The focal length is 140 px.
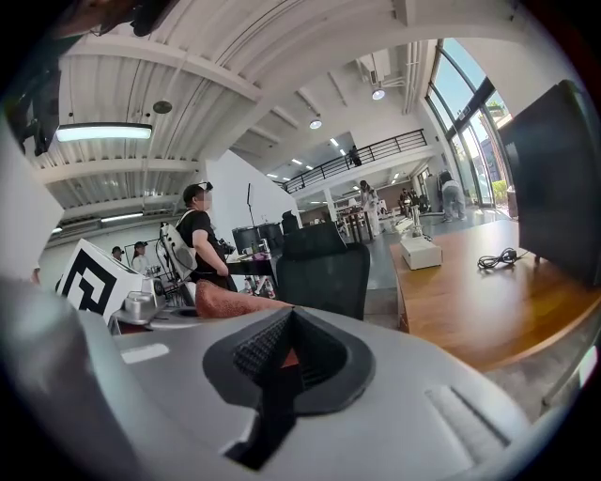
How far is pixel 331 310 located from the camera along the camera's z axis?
1.944ft

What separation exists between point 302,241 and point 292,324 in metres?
0.673

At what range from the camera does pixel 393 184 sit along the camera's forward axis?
5668 millimetres

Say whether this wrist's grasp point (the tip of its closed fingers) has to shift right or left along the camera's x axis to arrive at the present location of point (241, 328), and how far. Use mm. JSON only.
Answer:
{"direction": "left", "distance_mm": 25}

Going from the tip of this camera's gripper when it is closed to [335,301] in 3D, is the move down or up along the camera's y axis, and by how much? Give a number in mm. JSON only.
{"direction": "down", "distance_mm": 239}

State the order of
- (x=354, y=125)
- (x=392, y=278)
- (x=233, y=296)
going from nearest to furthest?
(x=233, y=296)
(x=392, y=278)
(x=354, y=125)

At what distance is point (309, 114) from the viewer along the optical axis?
15.581 feet

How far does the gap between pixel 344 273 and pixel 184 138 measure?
2955 millimetres

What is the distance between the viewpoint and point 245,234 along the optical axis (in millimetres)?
2739

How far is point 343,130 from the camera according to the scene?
200.76 inches

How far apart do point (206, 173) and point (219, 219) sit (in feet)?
3.204

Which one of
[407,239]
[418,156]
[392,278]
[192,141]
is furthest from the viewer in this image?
[418,156]

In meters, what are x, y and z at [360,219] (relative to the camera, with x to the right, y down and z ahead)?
(1.606, -0.442, 3.396)

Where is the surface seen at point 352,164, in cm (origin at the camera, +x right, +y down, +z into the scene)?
(257.0, -330.9, 586.4)

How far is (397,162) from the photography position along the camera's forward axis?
4.690 metres

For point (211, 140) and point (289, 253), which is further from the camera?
point (211, 140)

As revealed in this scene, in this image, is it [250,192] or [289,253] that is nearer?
[289,253]

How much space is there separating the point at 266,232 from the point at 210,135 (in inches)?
91.40

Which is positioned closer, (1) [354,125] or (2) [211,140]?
(2) [211,140]

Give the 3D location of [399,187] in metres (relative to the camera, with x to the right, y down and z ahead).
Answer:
(4.772, -2.292, 5.541)

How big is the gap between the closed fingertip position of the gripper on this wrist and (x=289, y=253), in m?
0.698

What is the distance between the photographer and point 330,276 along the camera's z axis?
2.153 feet

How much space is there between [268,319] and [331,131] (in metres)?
7.100

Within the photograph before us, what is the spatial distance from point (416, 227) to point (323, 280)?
653 mm

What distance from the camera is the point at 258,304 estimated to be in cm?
14.7

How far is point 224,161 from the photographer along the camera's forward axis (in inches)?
115.63

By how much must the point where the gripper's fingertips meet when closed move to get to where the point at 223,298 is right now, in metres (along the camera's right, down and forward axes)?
(-0.076, 0.017, 0.038)
